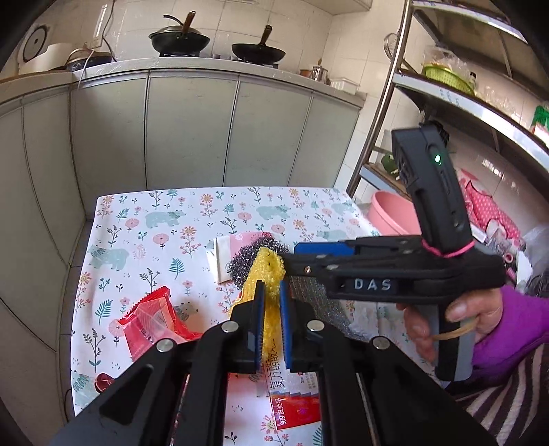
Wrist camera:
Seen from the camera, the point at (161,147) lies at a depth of 0.79 m.
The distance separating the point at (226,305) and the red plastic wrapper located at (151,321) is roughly 0.09 m.
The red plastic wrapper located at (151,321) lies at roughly 0.14 m from the camera.
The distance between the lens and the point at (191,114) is 0.76 m.
